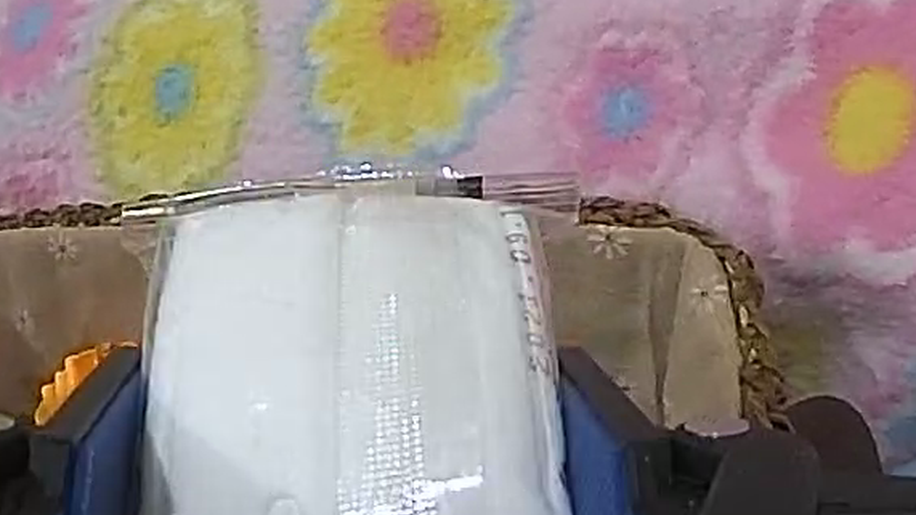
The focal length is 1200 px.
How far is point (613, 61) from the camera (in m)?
0.268
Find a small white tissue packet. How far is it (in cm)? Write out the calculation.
Location: (353, 417)
Edges: (146, 399), (557, 399)
Span in the image = 557 − 146 = 411 px
Physical span ≈ 4.5 cm
Depth = focal length × physical span ÷ span in the image = 1200 × 4.5 ÷ 411 = 13.1 cm
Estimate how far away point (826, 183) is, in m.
0.240
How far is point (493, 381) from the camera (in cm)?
12.6
